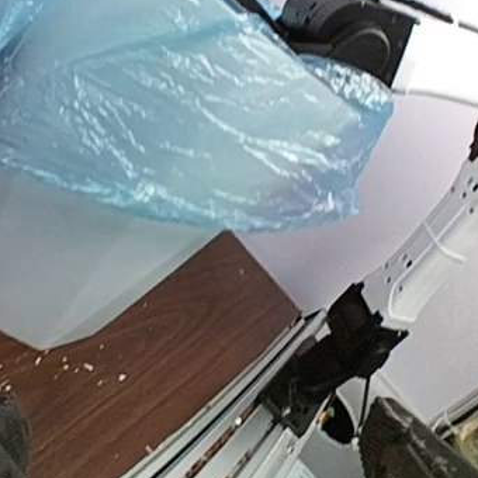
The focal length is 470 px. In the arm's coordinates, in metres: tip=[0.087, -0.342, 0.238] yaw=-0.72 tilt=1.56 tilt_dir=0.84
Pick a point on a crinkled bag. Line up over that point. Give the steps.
Crinkled bag: pixel (111, 79)
Spot straight below the gripper: below the image
Offset right in the image: about -0.056 m
Offset up in the image: about 0.136 m
Image right, in the arm's axes = (cos(yaw), sin(yaw)) = (cos(-0.72), sin(-0.72)) = (0.752, -0.659)
Image up, in the arm's axes = (-sin(yaw), cos(yaw)) = (0.659, 0.752)
Move = offset right * image right + offset up * image up = -0.056 * (0.752, -0.659) + 0.136 * (0.659, 0.752) = (0.048, 0.139) m
Target = tip + move = (0.087, -0.342) + (0.048, 0.139) = (0.135, -0.203) m
Length of the move = sqrt(0.048^2 + 0.139^2) = 0.147 m
Lined up already (within 0.02 m)? 0.147 >= 0.02, so no
